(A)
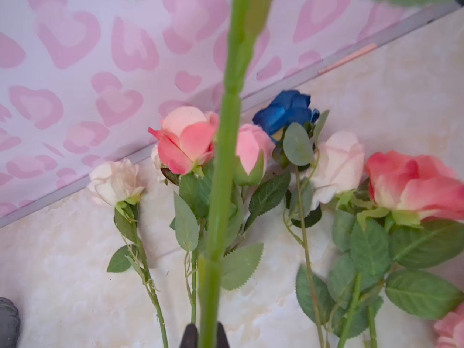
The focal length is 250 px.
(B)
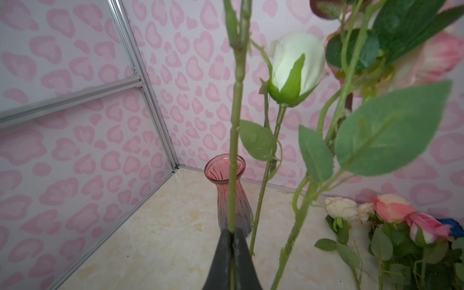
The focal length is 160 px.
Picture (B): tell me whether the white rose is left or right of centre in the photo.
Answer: right
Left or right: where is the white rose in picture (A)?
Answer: left
